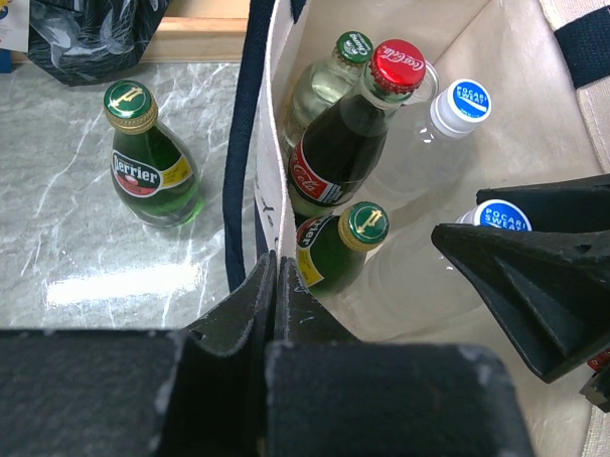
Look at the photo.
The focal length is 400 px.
How far ahead along the tool axis is the green Perrier bottle at pixel (334, 243) from the TCP? Answer in centimeters. Roughly is fine.
I'd say 7 cm.
Q: lateral offset of the canvas bag at pixel (484, 28) from the end effector's fingertips. Answer in centimeters. Roughly is fine.
14 cm to the right, more or less.
Would the tool's pointing direction hit within 4 cm of the green Perrier bottle at pixel (334, 243)? Reply YES or NO.
NO
how much further forward from the gripper tips to the canvas bag at pixel (484, 28)
Answer in centimeters. Roughly is fine.
I'd say 20 cm.
